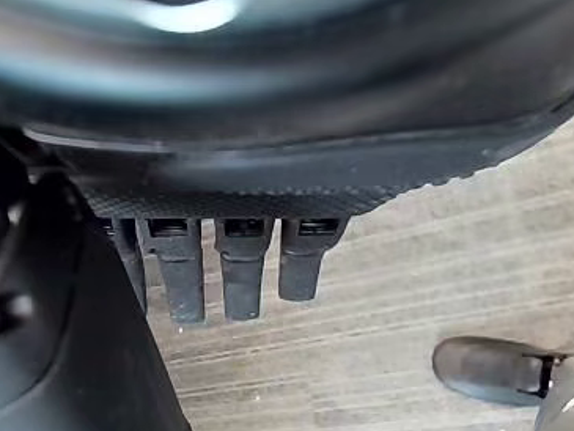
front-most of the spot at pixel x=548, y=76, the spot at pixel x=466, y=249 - the spot at pixel x=548, y=76
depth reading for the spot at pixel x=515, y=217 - 607 millimeters
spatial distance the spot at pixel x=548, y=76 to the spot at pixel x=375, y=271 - 591 millimeters
